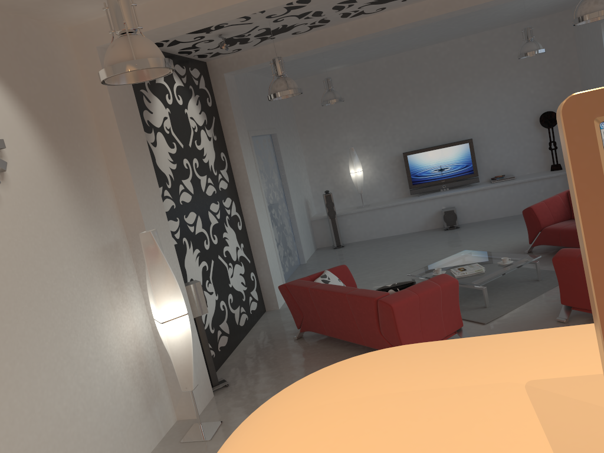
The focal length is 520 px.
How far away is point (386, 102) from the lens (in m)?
10.6

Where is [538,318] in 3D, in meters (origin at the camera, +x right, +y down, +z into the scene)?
(2.36, 0.92, 5.22)

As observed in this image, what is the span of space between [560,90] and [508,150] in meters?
1.40

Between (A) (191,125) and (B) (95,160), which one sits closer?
(B) (95,160)

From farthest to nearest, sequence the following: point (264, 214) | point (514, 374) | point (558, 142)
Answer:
point (558, 142)
point (264, 214)
point (514, 374)

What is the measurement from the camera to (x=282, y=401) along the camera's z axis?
1102mm

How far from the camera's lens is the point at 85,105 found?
4.28 meters

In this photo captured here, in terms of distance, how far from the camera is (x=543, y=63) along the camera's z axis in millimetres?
9857

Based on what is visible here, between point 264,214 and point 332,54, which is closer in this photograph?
point 264,214

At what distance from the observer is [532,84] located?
9968 millimetres

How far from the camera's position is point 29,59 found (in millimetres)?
3746

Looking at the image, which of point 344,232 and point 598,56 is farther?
point 344,232

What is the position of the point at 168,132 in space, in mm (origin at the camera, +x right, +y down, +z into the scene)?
(-1421, -1001, 5563)

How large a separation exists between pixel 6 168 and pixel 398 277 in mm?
5548

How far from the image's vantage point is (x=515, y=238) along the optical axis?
8.36 meters

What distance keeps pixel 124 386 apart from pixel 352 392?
363 centimetres

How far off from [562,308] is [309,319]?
2522 millimetres

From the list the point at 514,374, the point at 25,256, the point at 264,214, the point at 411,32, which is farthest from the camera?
the point at 411,32

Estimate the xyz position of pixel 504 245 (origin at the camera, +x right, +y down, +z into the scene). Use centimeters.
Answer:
(312, 30, 807)

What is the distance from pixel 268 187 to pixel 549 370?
8037 mm

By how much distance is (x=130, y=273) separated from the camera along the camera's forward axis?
14.7 ft

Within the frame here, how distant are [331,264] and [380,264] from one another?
1.07 metres

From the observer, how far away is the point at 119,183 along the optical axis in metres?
4.42
